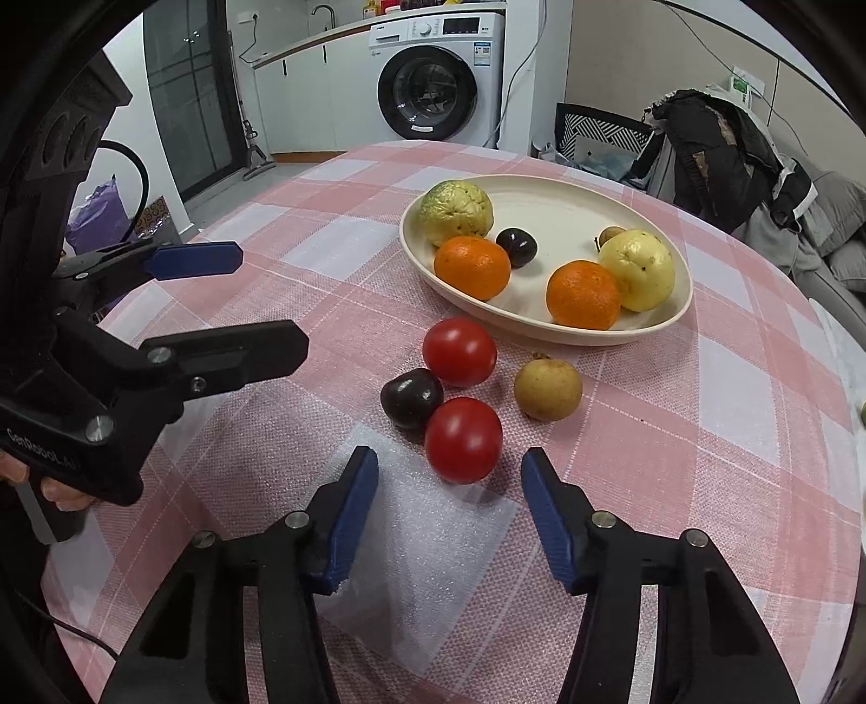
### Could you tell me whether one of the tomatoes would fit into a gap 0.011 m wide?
No.

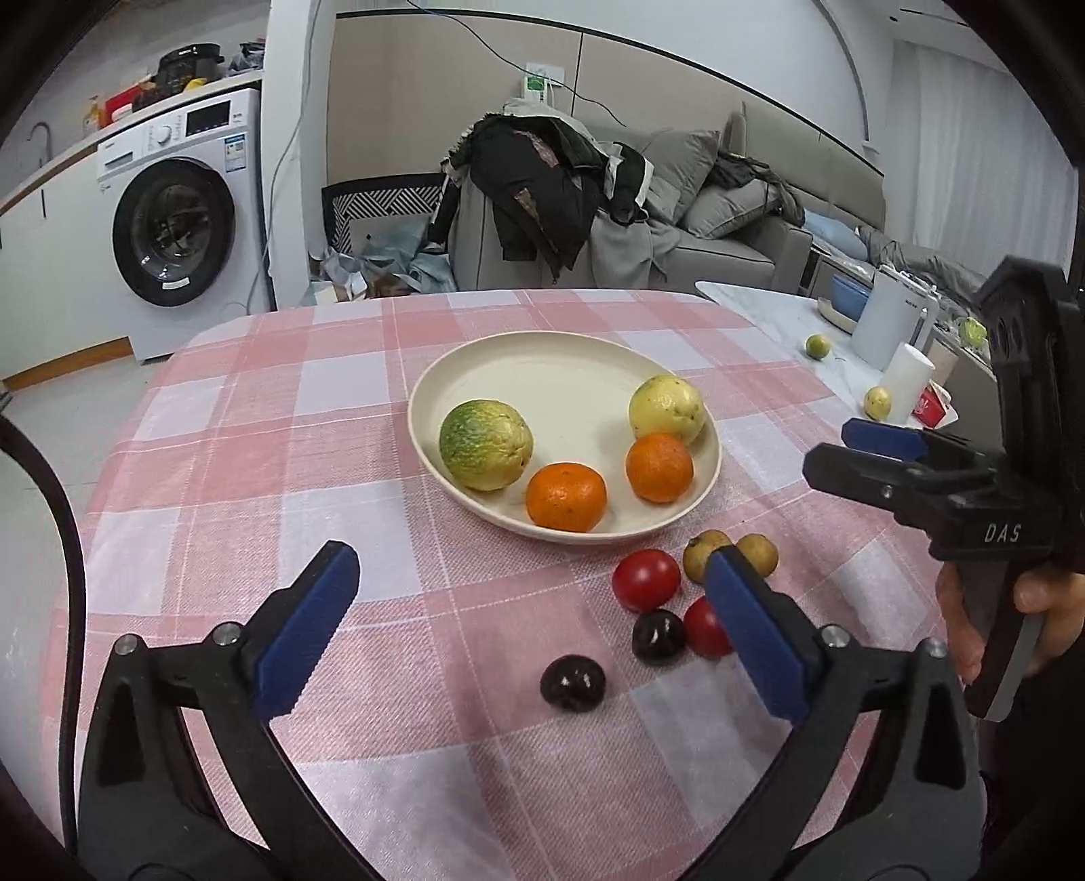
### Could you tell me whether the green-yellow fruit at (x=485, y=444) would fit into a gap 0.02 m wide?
No.

